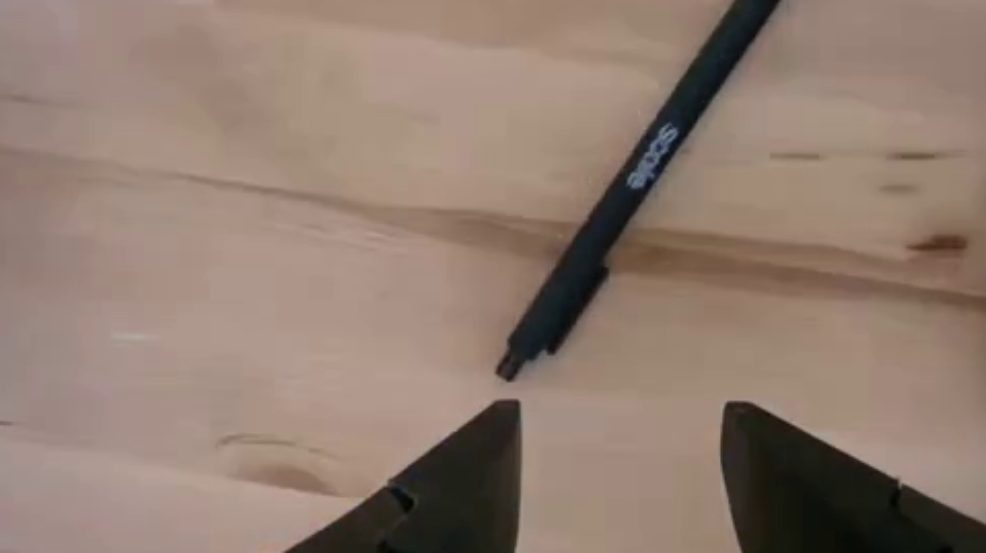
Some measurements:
What's the along-axis gap between the gripper tips and the black pen at (649, 157)?
9cm forward.
Tell me the sideways offset of the black pen at (649, 157) relative to the end effector.
It's 1cm right.
